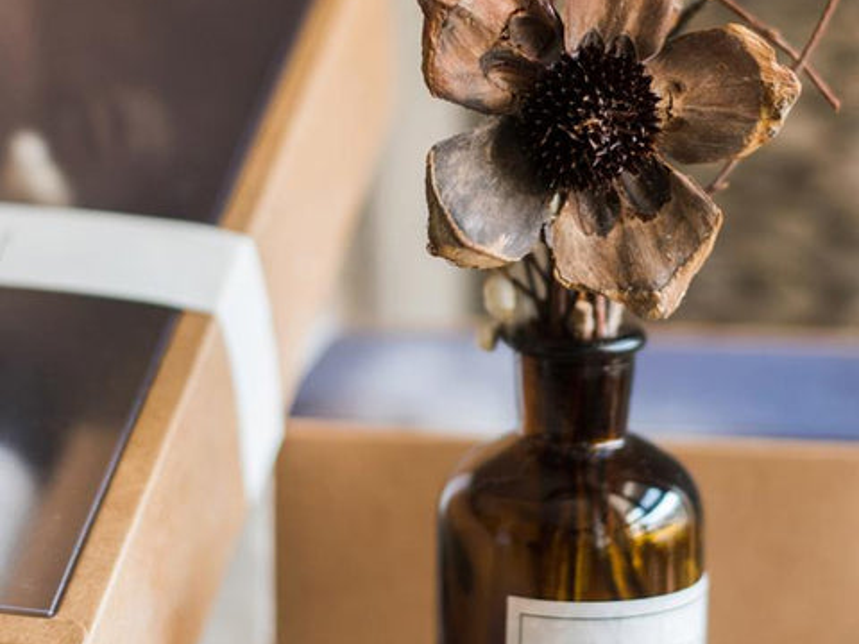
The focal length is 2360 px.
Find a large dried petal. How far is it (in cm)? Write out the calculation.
Pixel: (641, 249)
Endpoints: (557, 274), (720, 224)
Size in the image = √((720 − 557)² + (274 − 224)²) = 170 px
Real size ≈ 3.9 cm
Depth = focal length × real size / size in the image = 2360 × 3.9 / 170 = 54.1 cm
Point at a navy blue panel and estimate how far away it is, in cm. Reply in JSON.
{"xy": [661, 389], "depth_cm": 72.8}
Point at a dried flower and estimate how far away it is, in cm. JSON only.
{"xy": [591, 122], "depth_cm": 52.9}
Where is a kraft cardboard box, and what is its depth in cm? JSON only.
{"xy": [702, 398], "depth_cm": 71.9}
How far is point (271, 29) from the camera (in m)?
0.73
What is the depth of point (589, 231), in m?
0.54
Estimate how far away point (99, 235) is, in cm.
66.3
